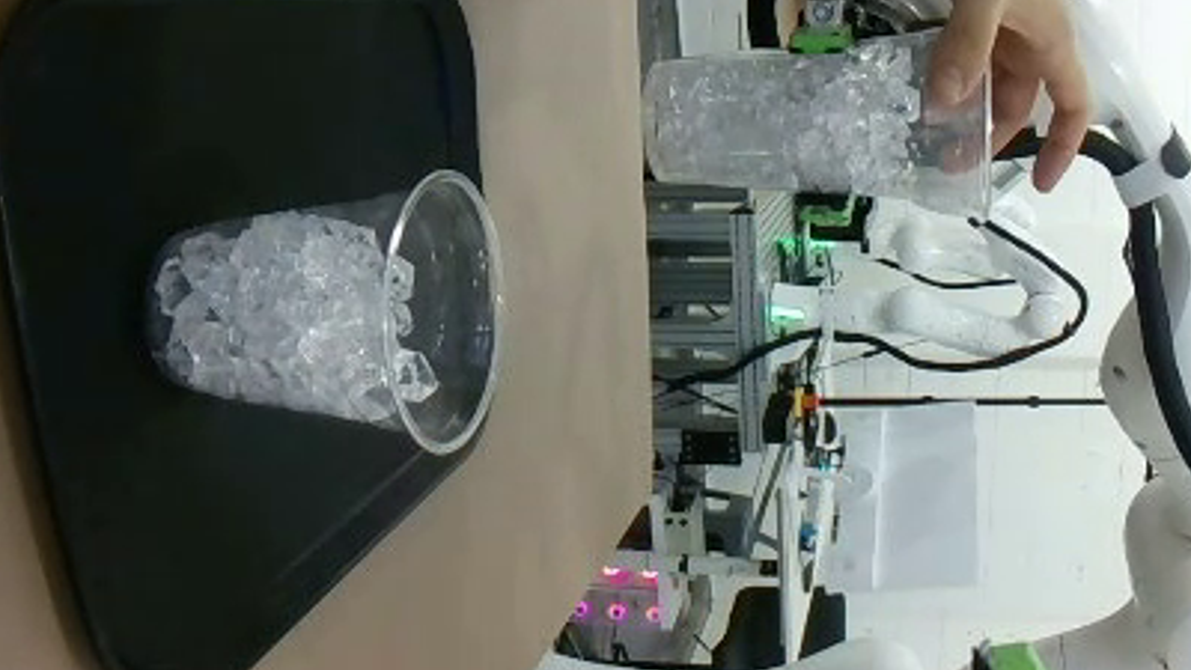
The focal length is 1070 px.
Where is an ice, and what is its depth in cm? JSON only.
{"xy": [272, 302], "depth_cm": 32.0}
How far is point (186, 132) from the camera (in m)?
0.355
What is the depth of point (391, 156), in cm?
50.7
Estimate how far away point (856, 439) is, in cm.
269.1
